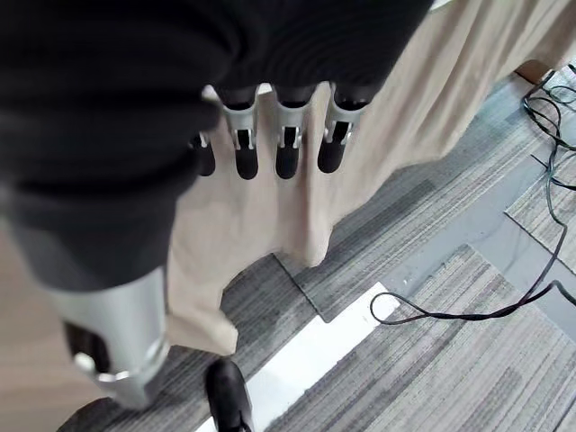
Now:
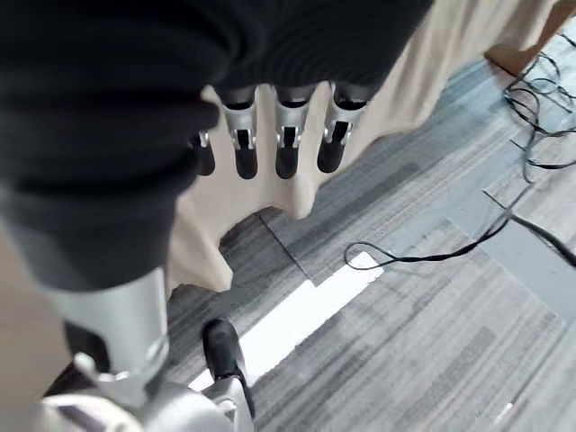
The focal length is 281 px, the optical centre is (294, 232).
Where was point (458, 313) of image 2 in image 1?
on the gripper
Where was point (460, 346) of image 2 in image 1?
on the gripper
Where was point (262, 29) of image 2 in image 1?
on the gripper
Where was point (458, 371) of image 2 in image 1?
on the gripper
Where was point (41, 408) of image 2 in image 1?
out of view
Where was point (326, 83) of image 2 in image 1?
on the gripper
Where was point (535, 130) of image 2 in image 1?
on the gripper
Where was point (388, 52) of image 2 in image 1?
on the gripper
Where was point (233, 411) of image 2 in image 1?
out of view
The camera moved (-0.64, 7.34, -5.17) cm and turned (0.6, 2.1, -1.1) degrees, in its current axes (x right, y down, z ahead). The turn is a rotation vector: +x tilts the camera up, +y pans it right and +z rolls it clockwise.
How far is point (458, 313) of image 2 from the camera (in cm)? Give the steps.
Match in image 1: it moves with the camera, so can't triangulate
Depth ≈ 7.5 cm
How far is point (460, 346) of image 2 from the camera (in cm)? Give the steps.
Match in image 1: it moves with the camera, so can't triangulate
Depth ≈ 8.3 cm
